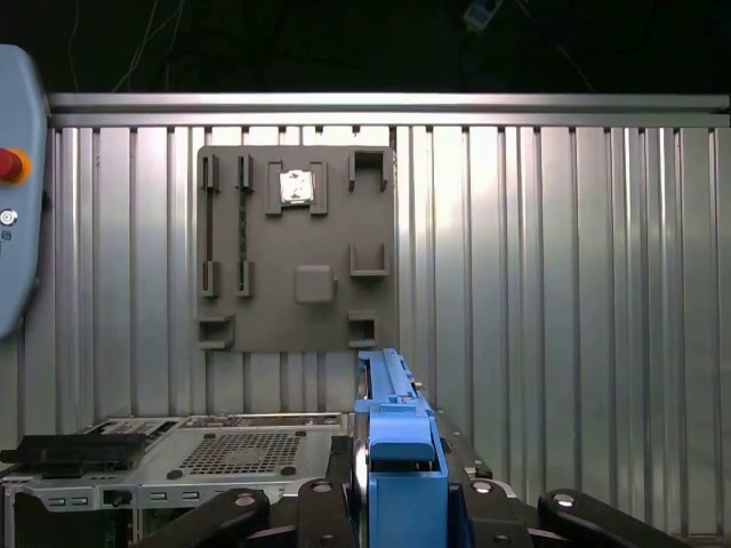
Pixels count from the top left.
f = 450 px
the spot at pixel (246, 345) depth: 48 cm.
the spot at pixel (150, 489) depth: 31 cm.
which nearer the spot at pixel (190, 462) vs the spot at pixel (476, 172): The spot at pixel (190, 462).
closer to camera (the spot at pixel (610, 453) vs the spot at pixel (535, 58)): The spot at pixel (610, 453).
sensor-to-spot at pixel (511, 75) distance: 136 cm.
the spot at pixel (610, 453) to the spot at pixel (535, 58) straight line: 125 cm.
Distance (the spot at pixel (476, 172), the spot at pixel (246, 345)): 31 cm.
